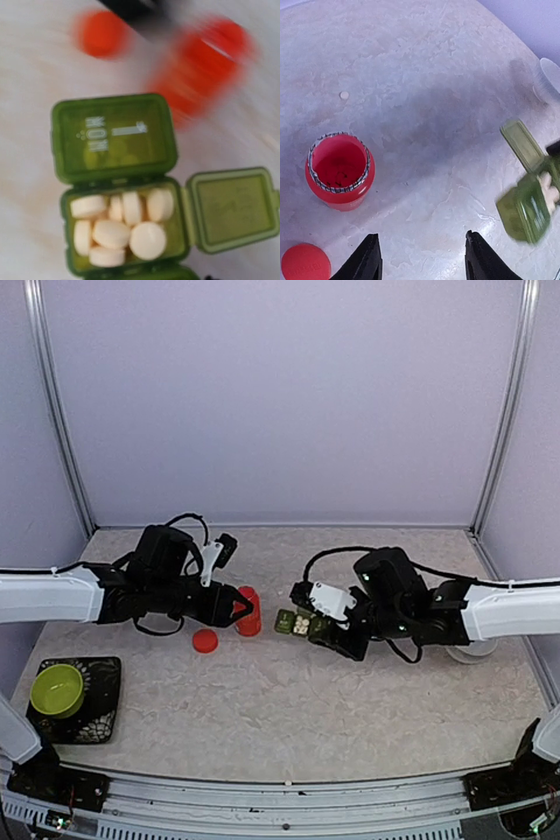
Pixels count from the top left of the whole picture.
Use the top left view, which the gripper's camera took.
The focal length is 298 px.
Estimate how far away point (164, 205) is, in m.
0.093
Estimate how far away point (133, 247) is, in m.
0.090
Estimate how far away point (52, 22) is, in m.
0.281
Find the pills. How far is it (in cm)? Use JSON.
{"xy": [120, 224], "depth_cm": 9.2}
